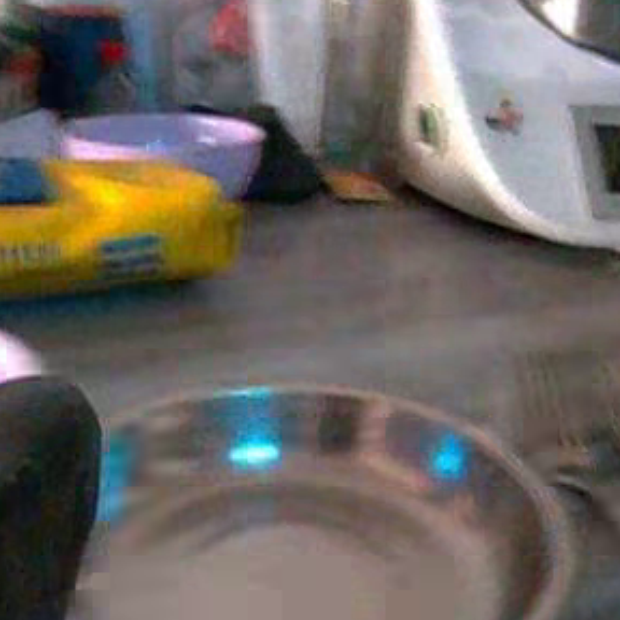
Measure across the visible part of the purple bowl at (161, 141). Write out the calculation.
Actual span: about 13.6 cm
Edge pixels: (77, 120), (257, 165)
Span in pixels = sqrt((257 - 77)^2 + (165 - 120)^2) = 186 px
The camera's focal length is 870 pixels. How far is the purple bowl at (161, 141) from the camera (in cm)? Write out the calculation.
Distance from the camera = focal length * actual span / span in pixels = 870 * 13.6 / 186 = 63.6 cm
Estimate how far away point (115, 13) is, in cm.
66.8
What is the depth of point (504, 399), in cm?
38.2
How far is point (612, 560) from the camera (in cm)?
27.9
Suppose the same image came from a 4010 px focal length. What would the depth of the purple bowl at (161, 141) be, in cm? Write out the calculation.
Distance from the camera = focal length * actual span / span in pixels = 4010 * 13.6 / 186 = 293.2 cm
